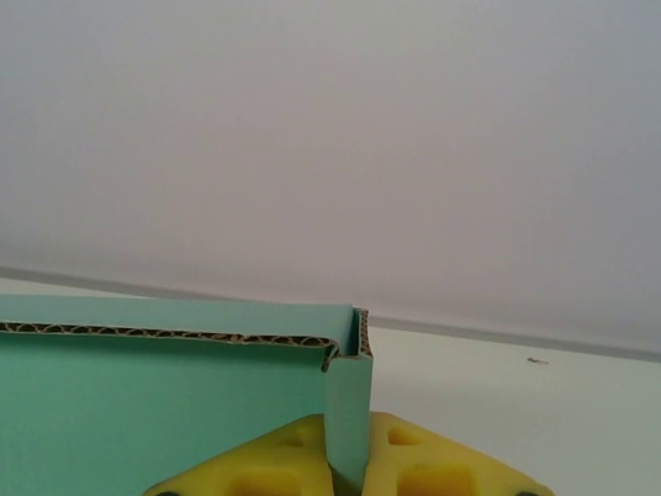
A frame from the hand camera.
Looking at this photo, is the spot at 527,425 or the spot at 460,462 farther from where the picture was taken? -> The spot at 527,425
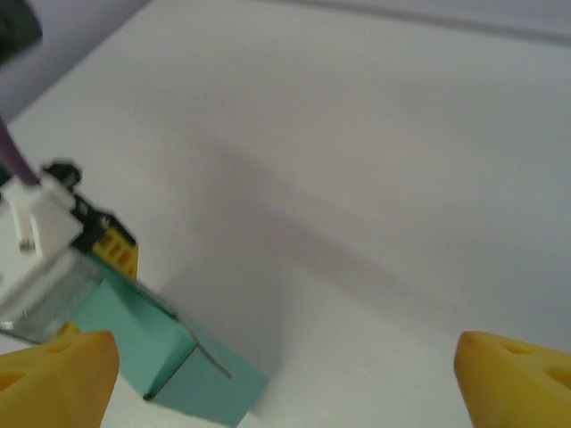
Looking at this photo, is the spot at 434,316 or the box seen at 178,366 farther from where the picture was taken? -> The spot at 434,316
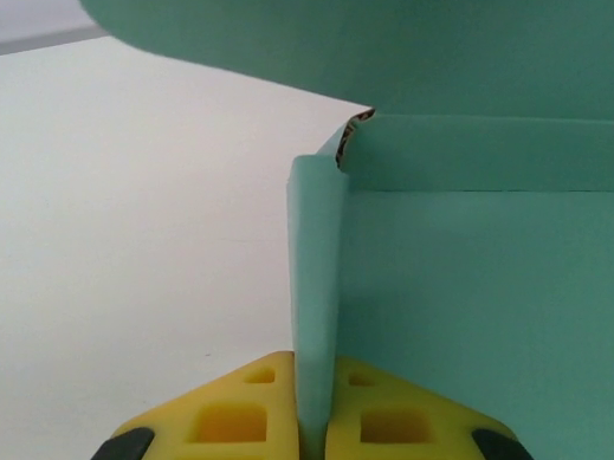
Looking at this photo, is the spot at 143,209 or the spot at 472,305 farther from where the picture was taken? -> The spot at 143,209
